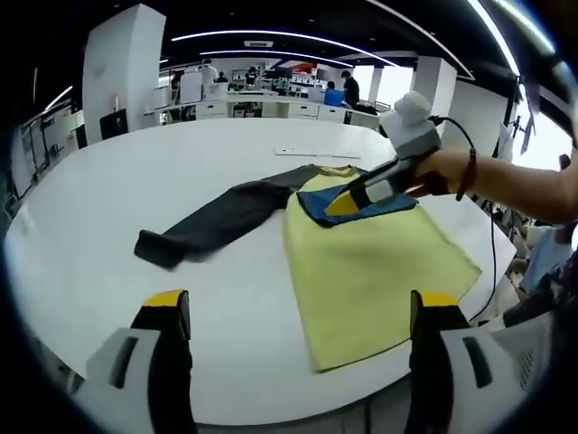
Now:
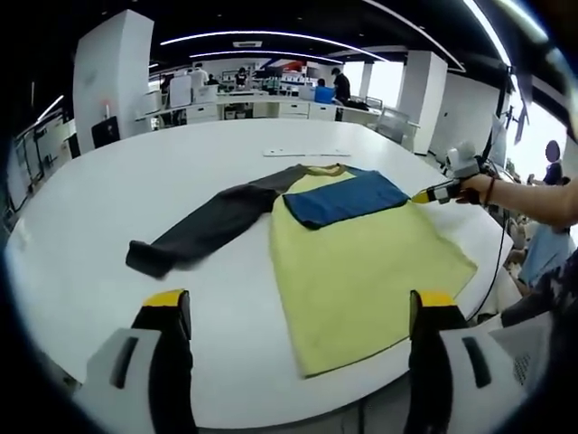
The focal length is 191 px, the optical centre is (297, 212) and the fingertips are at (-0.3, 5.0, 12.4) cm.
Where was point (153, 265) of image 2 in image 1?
[163, 256]
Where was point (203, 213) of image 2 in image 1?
[216, 207]
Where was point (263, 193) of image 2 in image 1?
[276, 191]
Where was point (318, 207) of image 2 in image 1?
[331, 206]
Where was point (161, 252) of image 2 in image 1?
[172, 242]
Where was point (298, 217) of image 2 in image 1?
[312, 214]
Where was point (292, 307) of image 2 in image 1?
[305, 303]
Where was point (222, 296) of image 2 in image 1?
[235, 288]
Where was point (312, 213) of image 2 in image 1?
[326, 212]
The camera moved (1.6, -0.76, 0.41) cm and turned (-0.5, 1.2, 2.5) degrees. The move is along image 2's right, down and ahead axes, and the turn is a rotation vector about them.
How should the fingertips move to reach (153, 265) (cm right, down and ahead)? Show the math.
Match in image 1: (163, 256)
Lens distortion: too large to triangulate
Depth ≈ 20.7 cm
Right of the camera ≈ -20.7 cm
Down from the camera ≈ 7.7 cm
From the fingertips = (right, down, depth) - fingertips = (-20.7, 7.7, 20.7) - (-0.3, 5.0, 12.4) = (-20.4, 2.7, 8.3) cm
Is that point where the fingertips would close? no
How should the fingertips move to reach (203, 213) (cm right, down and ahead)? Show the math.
Match in image 1: (216, 207)
Lens distortion: small
Corrected for the turn = (216, 207) rotated by (0.5, -1.2, -2.5) degrees = (211, 209)
Shift in x = 211 - 203 = 8 px, too small to triangulate
Depth ≈ 30.5 cm
Right of the camera ≈ -16.4 cm
Down from the camera ≈ 0.2 cm
From the fingertips = (right, down, depth) - fingertips = (-16.4, 0.2, 30.5) - (-0.3, 5.0, 12.4) = (-16.1, -4.8, 18.1) cm
Is that point where the fingertips would close? no
